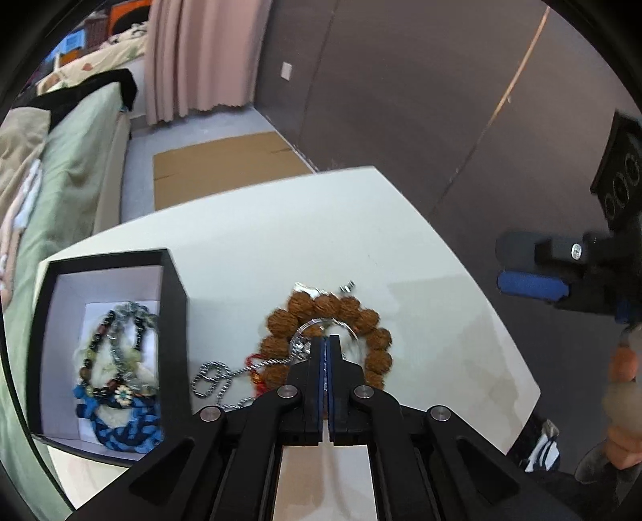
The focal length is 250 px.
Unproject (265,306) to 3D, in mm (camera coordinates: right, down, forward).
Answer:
(-43, 20, 177)

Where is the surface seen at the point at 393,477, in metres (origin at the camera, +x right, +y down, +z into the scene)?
(0.017, 0.049, 0.044)

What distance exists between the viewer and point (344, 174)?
0.942ft

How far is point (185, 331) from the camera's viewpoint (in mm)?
148

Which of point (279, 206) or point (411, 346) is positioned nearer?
point (411, 346)

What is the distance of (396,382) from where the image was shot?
166mm

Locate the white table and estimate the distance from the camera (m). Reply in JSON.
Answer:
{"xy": [281, 241], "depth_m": 0.212}

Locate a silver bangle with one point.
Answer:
[309,331]

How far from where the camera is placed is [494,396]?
0.172 meters

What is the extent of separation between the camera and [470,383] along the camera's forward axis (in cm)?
17.6

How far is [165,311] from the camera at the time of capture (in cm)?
10.8

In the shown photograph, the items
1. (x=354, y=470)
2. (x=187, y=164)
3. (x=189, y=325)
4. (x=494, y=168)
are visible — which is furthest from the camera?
(x=187, y=164)

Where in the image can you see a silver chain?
[224,375]

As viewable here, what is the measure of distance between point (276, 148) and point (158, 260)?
3.782ft

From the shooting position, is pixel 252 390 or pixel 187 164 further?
pixel 187 164

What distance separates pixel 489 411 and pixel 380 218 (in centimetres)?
22.7

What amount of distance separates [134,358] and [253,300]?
9.9cm

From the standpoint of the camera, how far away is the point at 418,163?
59.8cm

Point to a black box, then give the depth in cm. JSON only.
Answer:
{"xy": [172, 281], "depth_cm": 12.5}

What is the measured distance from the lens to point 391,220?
10.18 inches

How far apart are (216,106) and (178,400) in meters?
1.833
